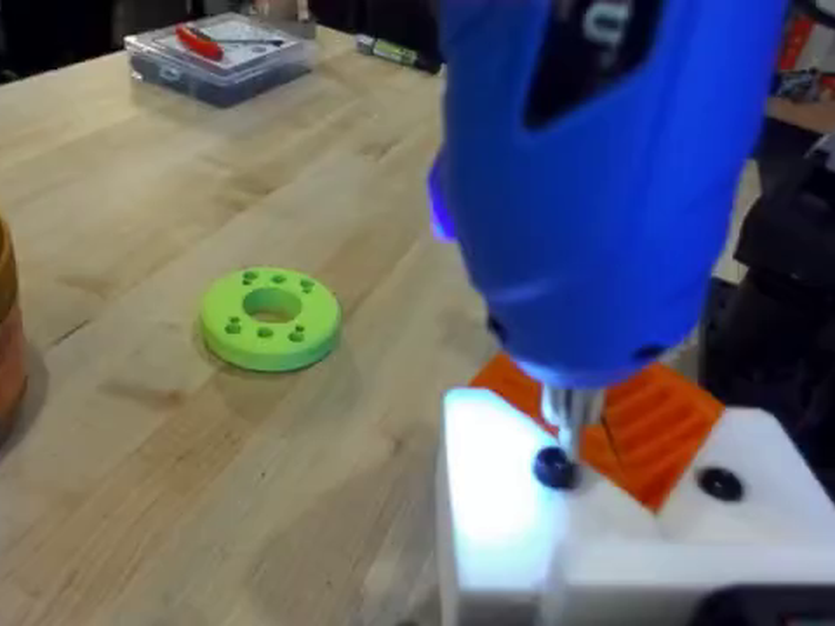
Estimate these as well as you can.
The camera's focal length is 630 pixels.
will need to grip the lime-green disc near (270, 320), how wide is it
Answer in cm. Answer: Best guess: 8.5 cm.
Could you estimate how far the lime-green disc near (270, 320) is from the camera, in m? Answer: Somewhere near 0.421 m.
